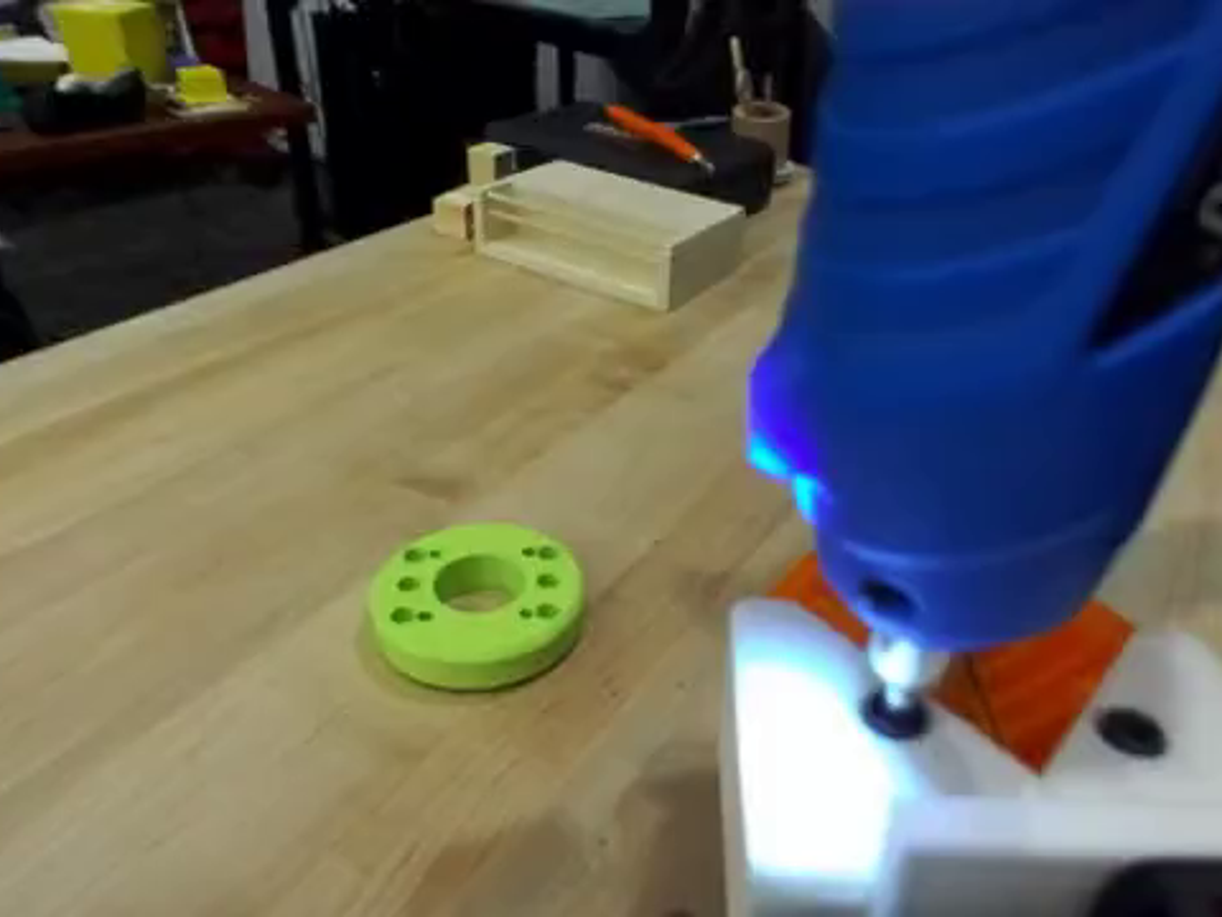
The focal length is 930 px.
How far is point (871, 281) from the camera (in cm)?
9.8
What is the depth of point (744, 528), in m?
0.469
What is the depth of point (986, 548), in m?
0.111
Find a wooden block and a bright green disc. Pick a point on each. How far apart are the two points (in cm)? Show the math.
Wooden block: at (625, 238), depth: about 67.7 cm
Bright green disc: at (477, 589), depth: about 40.9 cm
Difference across the image: about 22.6 cm
Depth difference = 67.7 - 40.9 = 26.8 cm
Straight-line distance = sqrt(difference across the image^2 + depth difference^2) = sqrt(22.6^2 + 26.8^2) = 35.1 cm
